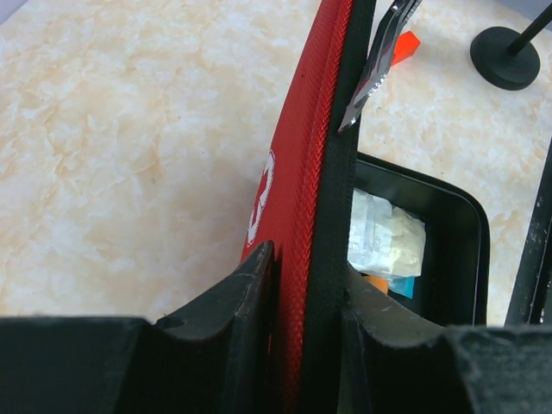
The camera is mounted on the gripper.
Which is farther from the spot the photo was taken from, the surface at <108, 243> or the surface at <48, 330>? the surface at <108, 243>
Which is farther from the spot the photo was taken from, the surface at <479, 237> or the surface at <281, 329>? the surface at <479, 237>
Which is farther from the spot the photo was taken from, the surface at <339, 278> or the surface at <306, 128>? the surface at <306, 128>
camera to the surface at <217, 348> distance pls around 0.054 m
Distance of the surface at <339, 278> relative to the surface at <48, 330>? around 0.074 m
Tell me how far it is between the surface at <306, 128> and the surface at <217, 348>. around 0.084 m
